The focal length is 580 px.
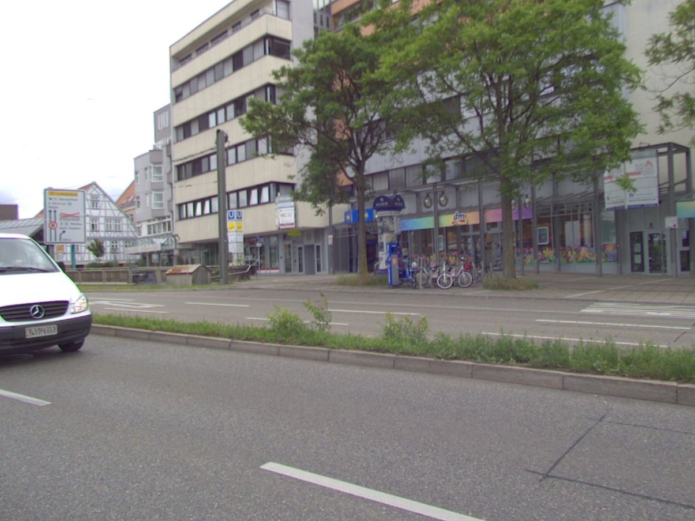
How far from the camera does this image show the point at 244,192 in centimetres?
4841

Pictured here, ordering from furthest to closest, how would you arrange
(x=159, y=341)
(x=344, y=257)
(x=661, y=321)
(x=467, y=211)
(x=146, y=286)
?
(x=344, y=257) → (x=467, y=211) → (x=146, y=286) → (x=661, y=321) → (x=159, y=341)

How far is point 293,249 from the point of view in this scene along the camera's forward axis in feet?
153

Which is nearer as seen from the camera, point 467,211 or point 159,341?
point 159,341

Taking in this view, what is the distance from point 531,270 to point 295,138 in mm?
15937

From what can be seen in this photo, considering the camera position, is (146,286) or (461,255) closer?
(146,286)

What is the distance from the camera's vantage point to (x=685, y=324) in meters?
12.2

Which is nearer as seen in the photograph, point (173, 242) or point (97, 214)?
point (173, 242)

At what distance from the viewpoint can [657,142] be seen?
2860cm

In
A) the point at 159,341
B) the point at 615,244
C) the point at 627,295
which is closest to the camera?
the point at 159,341

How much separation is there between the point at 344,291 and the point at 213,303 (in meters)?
5.68

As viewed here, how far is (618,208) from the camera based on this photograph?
86.6ft

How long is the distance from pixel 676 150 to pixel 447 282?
568 inches

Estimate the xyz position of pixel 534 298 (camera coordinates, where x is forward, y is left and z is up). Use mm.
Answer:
(19174, -6232, -1215)

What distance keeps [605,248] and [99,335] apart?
26.6 m

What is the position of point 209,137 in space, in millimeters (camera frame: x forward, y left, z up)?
(52159, 12588, 10890)

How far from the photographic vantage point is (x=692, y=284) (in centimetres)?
2222

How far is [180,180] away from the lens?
58.1 meters

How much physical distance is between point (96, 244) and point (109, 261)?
7.90 metres

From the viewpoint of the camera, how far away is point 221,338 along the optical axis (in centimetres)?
892

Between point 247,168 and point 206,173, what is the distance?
1080 cm

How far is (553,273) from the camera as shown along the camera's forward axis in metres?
31.9

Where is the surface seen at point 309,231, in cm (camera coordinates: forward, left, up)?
(4360, 287, 217)
